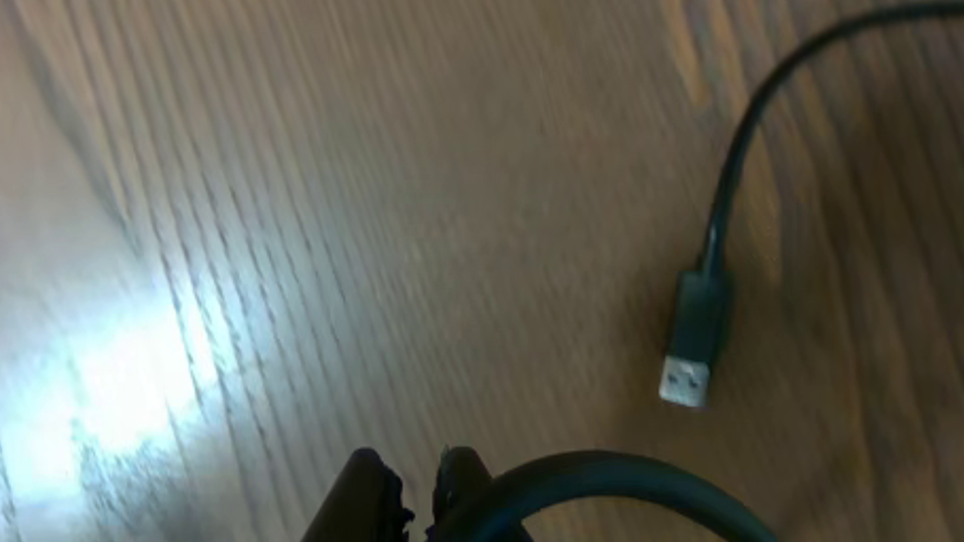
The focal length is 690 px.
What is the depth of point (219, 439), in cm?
22.1
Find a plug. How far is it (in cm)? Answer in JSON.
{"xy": [704, 286], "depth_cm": 20.8}
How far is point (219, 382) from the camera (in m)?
0.22
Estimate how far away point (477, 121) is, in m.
0.22
